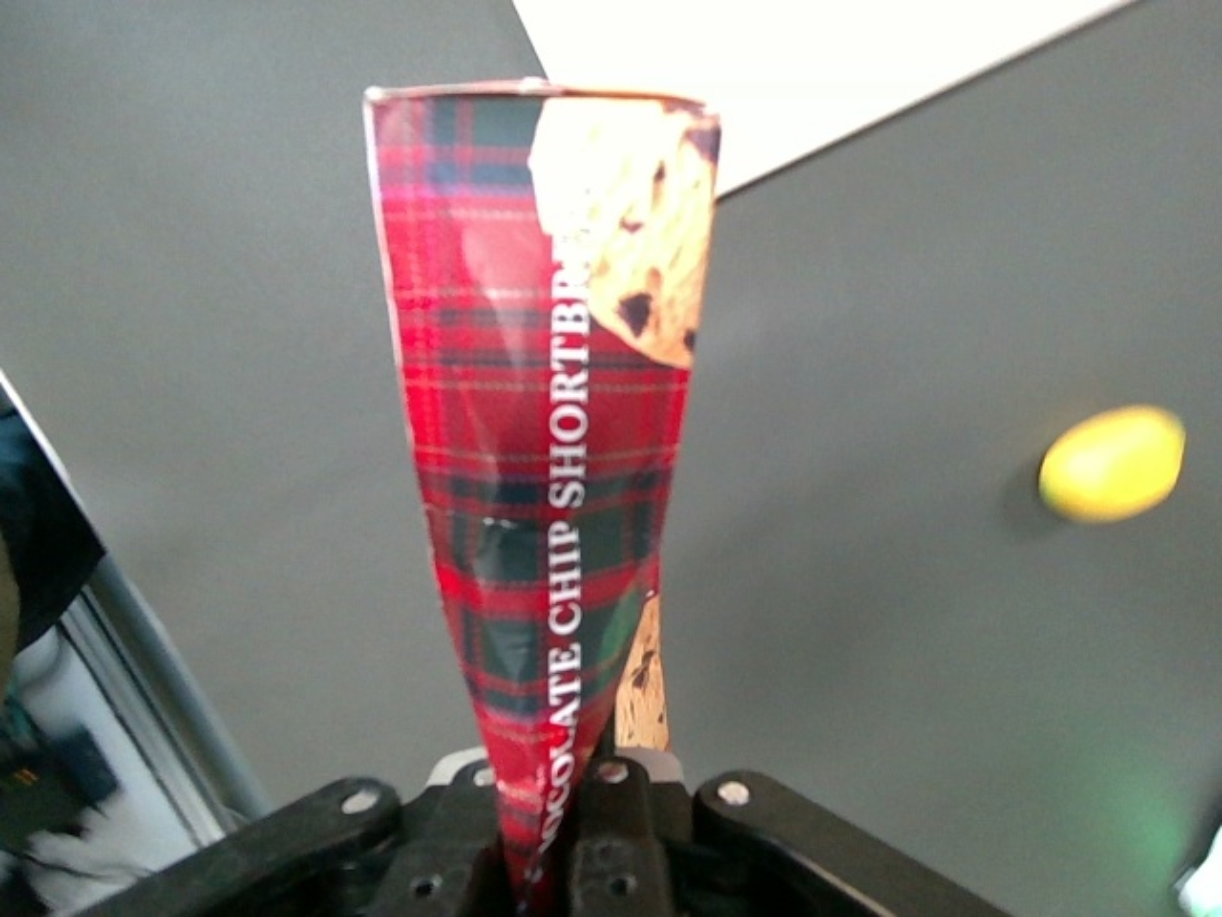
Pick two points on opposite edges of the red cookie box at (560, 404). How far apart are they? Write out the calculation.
Physical span ≈ 8.9 cm
Endpoints: (539, 83), (585, 771)
Span in the image = √((585 - 539)² + (771 - 83)²) = 690 px
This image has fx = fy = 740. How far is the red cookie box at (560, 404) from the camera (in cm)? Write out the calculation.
Depth = focal length × physical span / span in the image = 740 × 8.9 / 690 = 9.5 cm
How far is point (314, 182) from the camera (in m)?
0.45
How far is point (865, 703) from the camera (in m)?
0.52
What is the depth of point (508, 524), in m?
0.09
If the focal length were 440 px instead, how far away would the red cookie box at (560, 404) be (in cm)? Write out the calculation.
Depth = focal length × physical span / span in the image = 440 × 8.9 / 690 = 5.7 cm
